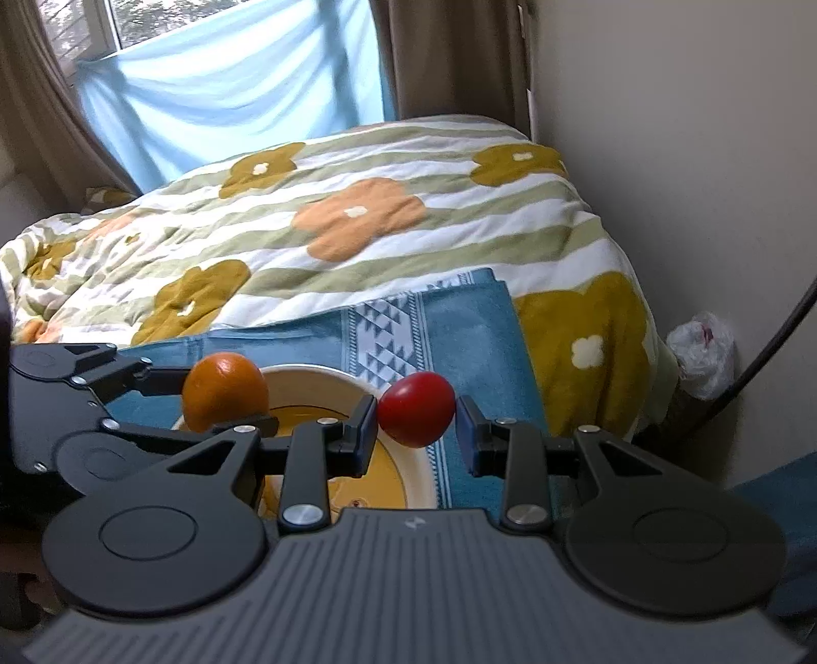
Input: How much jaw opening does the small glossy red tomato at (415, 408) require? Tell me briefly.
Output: Looks like 3 cm.
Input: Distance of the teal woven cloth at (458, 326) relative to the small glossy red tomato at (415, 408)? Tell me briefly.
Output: ~17 cm
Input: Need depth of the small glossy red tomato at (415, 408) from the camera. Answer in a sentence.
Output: I'd say 14 cm.
